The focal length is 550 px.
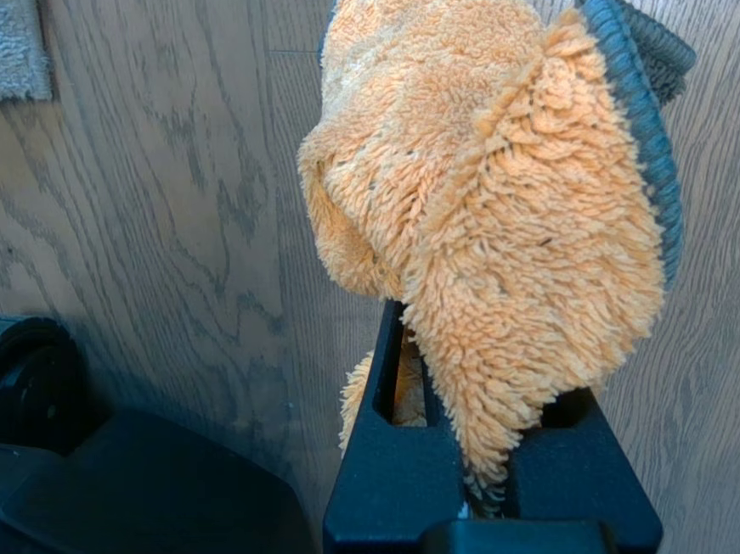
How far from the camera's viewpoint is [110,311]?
0.492 meters

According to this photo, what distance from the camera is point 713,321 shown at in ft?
1.439

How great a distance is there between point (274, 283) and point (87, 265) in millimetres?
156

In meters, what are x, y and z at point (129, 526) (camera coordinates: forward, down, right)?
(0.383, 0.168, -0.161)

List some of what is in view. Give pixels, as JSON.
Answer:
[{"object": "shaggy orange cloth", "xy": [491, 207]}]

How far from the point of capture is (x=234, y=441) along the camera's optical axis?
0.541m

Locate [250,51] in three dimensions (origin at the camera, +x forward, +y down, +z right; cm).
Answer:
(38.4, -15.6, -8.2)

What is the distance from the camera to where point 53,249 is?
0.470 metres

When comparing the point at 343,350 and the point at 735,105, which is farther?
the point at 343,350

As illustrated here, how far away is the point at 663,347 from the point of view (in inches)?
17.89

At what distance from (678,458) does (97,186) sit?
0.570 meters

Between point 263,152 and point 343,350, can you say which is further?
point 343,350

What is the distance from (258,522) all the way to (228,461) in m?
0.069

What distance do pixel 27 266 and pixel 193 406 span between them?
184 millimetres

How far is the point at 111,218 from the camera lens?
1.485ft

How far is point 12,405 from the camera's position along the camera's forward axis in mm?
429

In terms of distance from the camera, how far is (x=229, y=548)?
42.9 centimetres

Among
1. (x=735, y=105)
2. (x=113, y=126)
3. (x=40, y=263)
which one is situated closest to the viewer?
(x=735, y=105)
